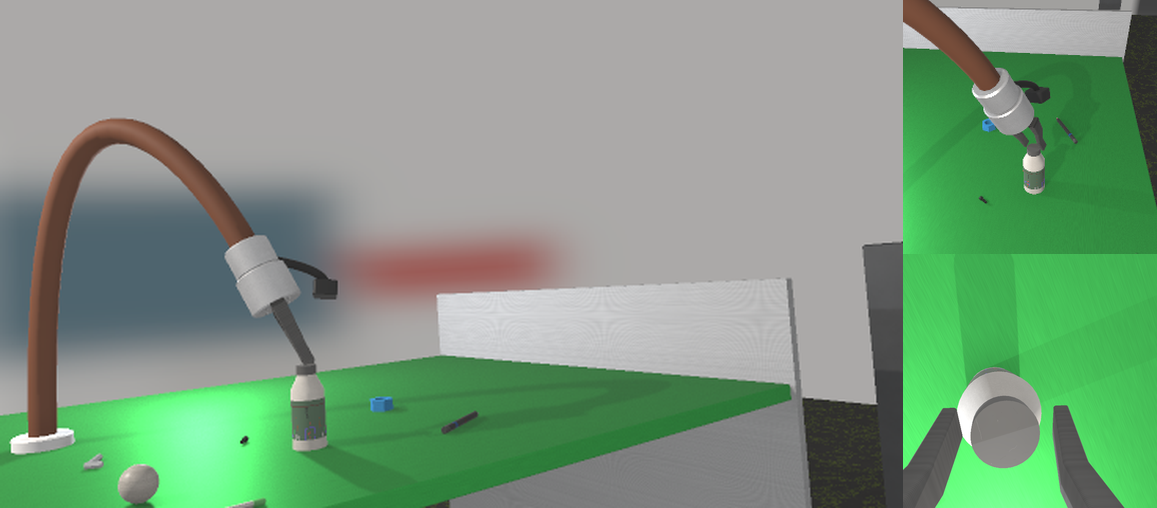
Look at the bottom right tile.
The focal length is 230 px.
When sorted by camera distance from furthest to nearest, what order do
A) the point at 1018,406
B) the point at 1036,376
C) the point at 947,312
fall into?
the point at 1036,376
the point at 947,312
the point at 1018,406

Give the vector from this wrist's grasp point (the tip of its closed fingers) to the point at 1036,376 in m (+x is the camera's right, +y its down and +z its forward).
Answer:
(0.016, -0.022, 0.125)

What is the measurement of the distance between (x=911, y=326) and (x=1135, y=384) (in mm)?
223

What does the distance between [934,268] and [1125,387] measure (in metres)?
0.21

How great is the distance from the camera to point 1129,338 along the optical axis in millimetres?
237

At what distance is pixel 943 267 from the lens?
0.648 ft

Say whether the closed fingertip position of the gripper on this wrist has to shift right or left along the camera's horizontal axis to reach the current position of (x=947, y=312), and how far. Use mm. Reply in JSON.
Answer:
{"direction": "left", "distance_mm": 62}

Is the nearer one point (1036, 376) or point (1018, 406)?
point (1018, 406)

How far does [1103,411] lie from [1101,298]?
114mm

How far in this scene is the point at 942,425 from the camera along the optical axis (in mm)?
84

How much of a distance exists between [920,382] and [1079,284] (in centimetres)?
17.3

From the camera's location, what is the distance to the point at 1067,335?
0.736ft

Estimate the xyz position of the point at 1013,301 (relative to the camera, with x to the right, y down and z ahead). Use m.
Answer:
(-0.016, -0.073, 0.211)

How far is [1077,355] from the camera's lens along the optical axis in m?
0.23

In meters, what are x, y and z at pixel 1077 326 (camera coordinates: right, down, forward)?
(0.046, -0.054, 0.225)

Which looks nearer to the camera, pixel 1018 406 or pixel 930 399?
pixel 1018 406

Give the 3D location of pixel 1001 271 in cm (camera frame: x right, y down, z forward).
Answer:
(-2.6, -9.8, 20.7)

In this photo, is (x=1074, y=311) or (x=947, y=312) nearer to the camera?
(x=947, y=312)

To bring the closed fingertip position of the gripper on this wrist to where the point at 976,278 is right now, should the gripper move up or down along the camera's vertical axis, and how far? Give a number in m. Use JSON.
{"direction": "up", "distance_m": 0.108}

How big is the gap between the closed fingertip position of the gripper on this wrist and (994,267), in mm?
162

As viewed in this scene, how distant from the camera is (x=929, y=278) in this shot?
0.20 meters

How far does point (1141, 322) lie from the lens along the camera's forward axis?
0.781 ft

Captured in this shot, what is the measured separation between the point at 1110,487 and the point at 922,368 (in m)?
0.23

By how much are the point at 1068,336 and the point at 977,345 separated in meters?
0.09

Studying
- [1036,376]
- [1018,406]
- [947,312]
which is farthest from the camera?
[1036,376]

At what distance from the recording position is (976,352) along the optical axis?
0.21 m

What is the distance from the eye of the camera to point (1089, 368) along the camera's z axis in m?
0.23
